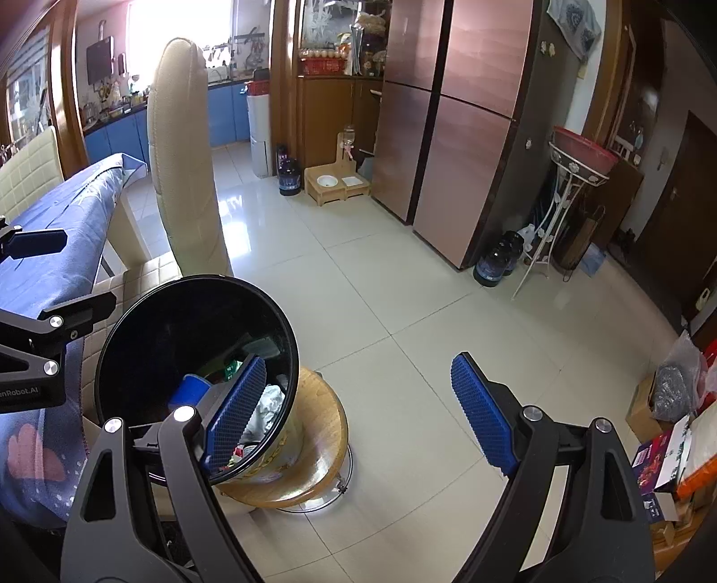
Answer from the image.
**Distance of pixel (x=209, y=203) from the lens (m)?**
Approx. 0.335 m

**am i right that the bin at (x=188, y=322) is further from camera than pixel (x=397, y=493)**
No

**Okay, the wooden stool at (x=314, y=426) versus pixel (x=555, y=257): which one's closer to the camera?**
The wooden stool at (x=314, y=426)

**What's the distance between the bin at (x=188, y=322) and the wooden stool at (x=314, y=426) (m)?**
Approx. 0.265 m

